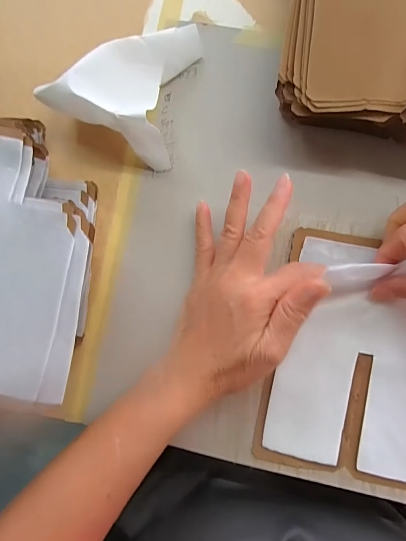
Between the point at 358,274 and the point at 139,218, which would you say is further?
the point at 139,218

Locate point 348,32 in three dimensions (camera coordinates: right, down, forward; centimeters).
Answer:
(10.2, -16.7, 23.5)

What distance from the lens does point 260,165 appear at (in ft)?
0.956

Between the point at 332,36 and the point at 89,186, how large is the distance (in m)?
0.221

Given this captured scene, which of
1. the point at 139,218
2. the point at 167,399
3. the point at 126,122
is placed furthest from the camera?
the point at 139,218

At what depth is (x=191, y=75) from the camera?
11.73 inches

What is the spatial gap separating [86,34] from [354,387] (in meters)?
0.399

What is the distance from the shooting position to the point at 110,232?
11.69 inches

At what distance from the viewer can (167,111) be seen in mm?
298

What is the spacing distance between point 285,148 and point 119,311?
0.662 ft

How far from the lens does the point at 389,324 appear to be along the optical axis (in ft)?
0.895

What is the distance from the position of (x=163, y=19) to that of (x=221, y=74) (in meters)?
0.074

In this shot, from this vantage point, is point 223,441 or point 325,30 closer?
point 325,30

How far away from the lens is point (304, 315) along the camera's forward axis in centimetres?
22.4

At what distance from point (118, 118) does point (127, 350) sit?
19.0 centimetres

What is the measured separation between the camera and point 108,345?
0.290m

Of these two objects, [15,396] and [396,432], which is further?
[396,432]

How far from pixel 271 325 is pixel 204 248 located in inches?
3.39

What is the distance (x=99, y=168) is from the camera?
301 mm

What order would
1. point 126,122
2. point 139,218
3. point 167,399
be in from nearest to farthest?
1. point 167,399
2. point 126,122
3. point 139,218

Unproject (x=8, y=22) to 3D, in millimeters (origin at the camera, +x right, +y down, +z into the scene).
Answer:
(-180, -230, 310)

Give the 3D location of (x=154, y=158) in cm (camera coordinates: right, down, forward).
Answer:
(-4.1, -9.6, 28.7)

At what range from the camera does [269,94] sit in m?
0.290
